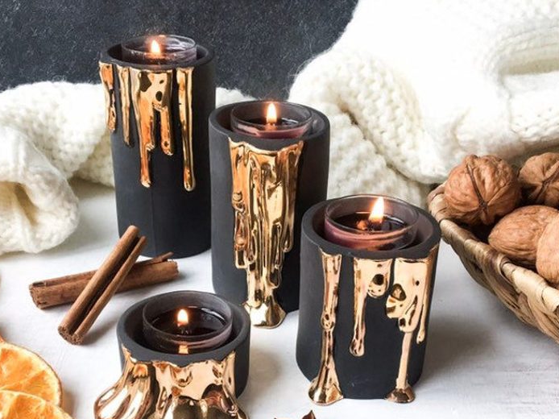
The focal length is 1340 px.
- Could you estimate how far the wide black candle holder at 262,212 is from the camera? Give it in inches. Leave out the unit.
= 23.7
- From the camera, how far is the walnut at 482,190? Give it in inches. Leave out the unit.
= 23.9
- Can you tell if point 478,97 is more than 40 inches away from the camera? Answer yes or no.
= no
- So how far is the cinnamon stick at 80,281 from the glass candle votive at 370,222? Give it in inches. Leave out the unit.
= 5.9
